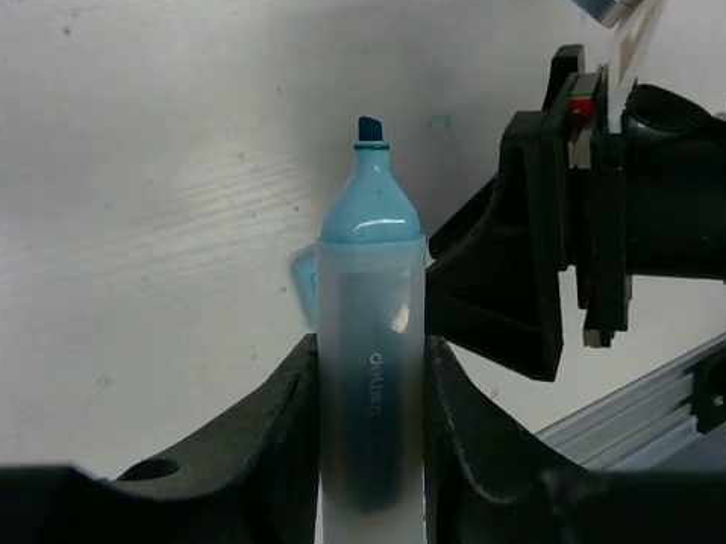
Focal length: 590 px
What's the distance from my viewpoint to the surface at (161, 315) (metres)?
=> 0.272 m.
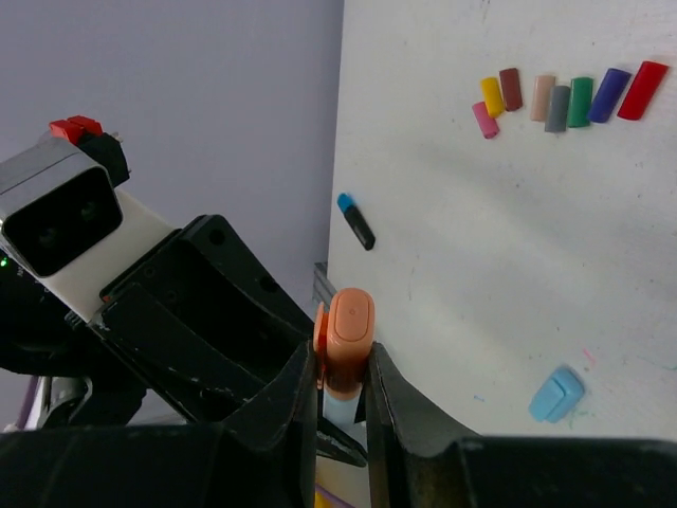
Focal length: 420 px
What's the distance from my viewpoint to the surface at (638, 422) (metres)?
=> 0.261 m.
